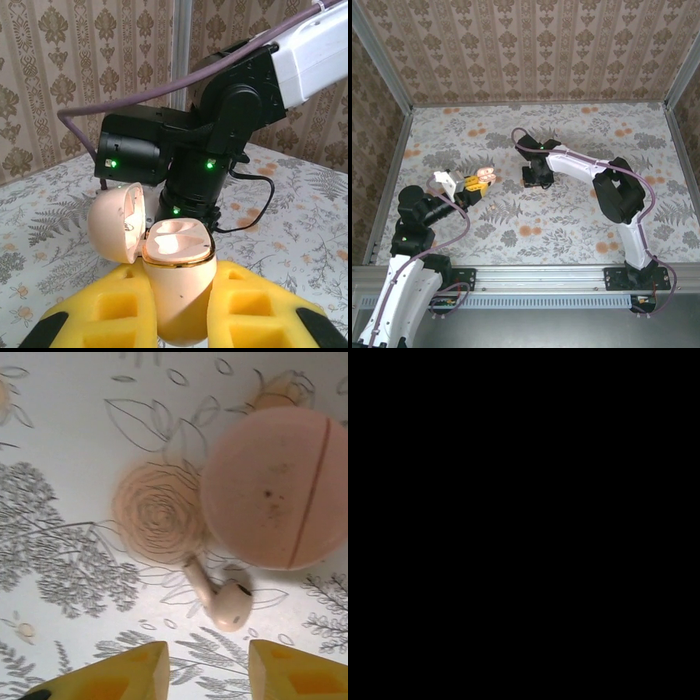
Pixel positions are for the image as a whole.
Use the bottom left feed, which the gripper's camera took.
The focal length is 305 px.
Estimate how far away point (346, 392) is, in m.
0.09
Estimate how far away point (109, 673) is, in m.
0.07
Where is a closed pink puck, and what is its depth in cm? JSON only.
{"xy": [285, 487], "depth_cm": 8.4}
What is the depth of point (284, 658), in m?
0.08
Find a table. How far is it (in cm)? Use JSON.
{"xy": [55, 430], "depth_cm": 11.3}
